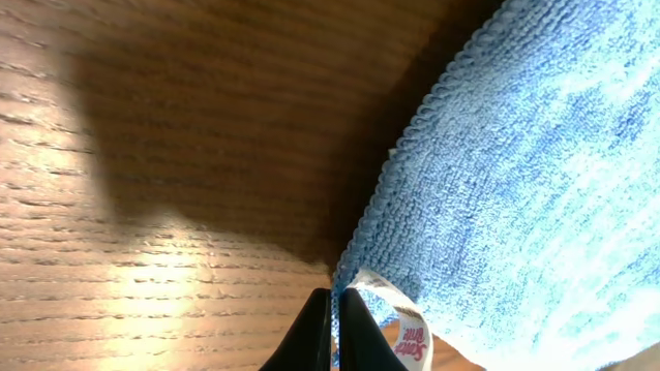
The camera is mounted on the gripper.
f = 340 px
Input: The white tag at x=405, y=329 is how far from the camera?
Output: 0.108 m
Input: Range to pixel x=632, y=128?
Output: 0.111 m
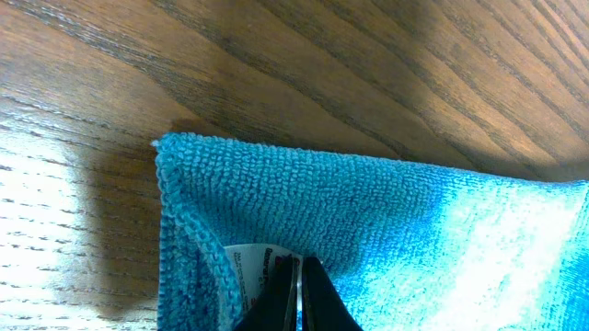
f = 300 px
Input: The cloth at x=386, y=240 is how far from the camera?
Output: 0.106 m
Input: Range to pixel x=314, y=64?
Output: 0.089 m
